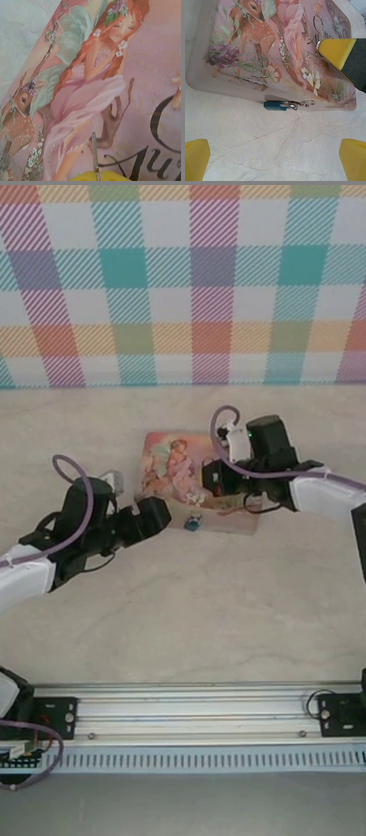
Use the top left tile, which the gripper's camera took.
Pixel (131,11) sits 12.0 centimetres from the camera.
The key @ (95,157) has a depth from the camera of 10.4 centimetres.
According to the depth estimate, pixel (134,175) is 9.1 centimetres from the camera.
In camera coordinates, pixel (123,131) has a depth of 10.1 centimetres.
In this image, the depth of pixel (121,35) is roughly 11.9 centimetres.
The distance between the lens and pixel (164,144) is 8.7 centimetres.
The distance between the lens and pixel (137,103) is 10.1 centimetres.
